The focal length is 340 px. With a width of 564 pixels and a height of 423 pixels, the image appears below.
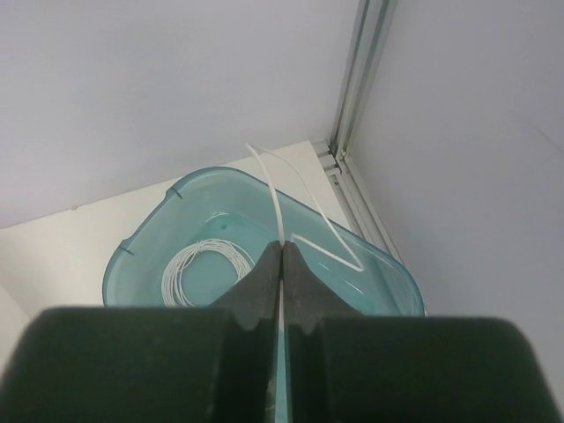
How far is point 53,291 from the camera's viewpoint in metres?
0.493

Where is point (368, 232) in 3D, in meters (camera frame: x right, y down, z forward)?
(0.144, 0.027, 0.578)

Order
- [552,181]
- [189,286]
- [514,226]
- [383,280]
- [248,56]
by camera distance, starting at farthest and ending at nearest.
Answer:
[189,286]
[383,280]
[248,56]
[514,226]
[552,181]

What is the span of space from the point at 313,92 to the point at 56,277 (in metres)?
0.465

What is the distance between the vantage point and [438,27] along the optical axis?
0.328 metres

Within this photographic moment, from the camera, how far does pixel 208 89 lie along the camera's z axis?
0.431 m

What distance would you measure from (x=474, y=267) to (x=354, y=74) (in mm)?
296

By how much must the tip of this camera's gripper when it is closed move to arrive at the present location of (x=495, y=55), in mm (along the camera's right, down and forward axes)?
(175, -148, 129)

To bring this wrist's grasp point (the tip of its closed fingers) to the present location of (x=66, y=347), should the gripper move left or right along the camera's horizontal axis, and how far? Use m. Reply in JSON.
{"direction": "left", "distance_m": 0.019}

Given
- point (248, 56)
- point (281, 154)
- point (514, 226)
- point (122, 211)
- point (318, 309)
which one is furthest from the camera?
point (281, 154)

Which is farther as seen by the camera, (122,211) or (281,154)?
(281,154)

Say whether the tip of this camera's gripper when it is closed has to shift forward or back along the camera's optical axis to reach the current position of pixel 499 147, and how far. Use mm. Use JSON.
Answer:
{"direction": "forward", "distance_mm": 152}

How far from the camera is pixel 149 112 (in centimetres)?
42.9

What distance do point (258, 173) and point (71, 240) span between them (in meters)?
0.310

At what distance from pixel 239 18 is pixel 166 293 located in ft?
1.185

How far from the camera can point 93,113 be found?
0.401 m

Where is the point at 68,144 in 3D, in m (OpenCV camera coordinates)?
(-0.269, -0.090, 0.427)

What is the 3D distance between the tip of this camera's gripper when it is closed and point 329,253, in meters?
0.360

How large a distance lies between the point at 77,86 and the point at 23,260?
0.305 meters

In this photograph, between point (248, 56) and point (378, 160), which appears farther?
point (378, 160)

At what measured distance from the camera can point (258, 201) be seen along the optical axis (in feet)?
1.658

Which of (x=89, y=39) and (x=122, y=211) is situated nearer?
(x=89, y=39)

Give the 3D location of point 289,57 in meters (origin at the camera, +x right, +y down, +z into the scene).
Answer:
(0.008, -0.200, 0.432)

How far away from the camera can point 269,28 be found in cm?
38.5

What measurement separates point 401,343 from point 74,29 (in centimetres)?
39.4

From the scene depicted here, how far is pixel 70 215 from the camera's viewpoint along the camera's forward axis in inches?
21.37

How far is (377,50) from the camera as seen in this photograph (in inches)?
16.95
